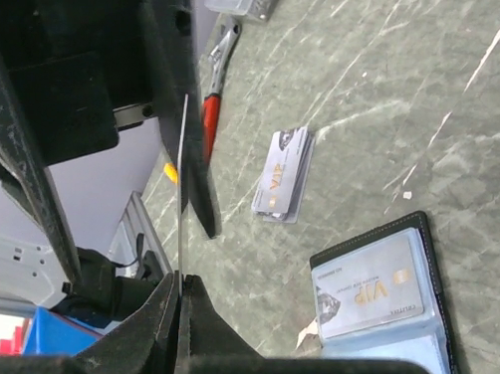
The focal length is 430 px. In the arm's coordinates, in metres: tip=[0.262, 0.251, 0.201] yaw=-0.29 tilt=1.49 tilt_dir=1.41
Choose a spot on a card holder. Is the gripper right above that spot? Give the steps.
Card holder: pixel (367, 276)
Where the gripper would land: (492, 357)
Error right in the image ≈ -0.059 m
Error up in the image ≈ 0.070 m
Image right, in the arm's axes = (cos(yaw), sin(yaw)) = (cos(-0.29), sin(-0.29)) = (0.958, -0.286)
Image up, in the arm's axes = (-sin(yaw), cos(yaw)) = (0.286, 0.958)
Move = error right × image right + error up × image up = -0.059 × (0.958, -0.286) + 0.070 × (0.286, 0.958) = (-0.037, 0.084) m
New position = tip + move = (0.262, 0.251) + (-0.037, 0.084) = (0.225, 0.335) m
Length of the move = √((-0.037)² + 0.084²) = 0.092 m
Lined up (within 0.02 m)? 0.092 ≥ 0.02, so no
